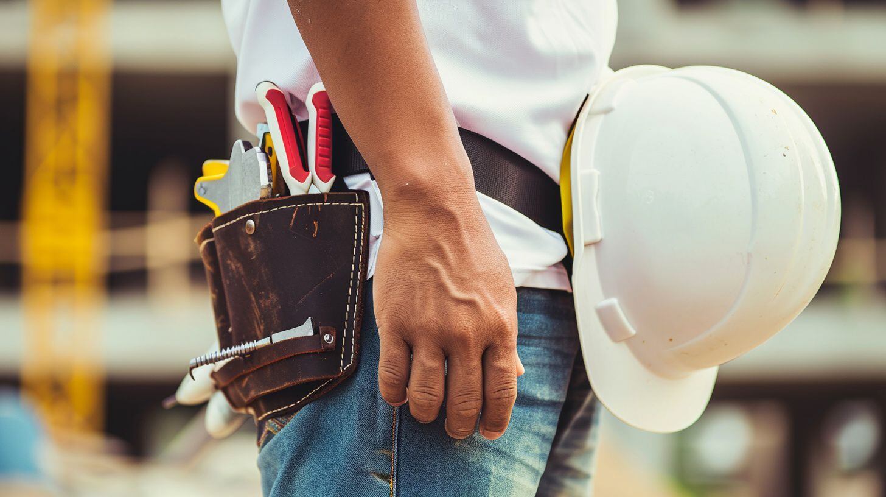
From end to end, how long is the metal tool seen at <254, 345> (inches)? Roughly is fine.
about 4 in

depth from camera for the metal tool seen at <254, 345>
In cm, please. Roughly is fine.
about 93 cm

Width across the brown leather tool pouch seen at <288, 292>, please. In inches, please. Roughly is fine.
about 5 in

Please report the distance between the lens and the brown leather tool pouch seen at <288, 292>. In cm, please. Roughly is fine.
about 92 cm

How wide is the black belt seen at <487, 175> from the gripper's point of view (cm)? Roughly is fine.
about 4 cm

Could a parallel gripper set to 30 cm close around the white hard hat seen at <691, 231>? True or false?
true

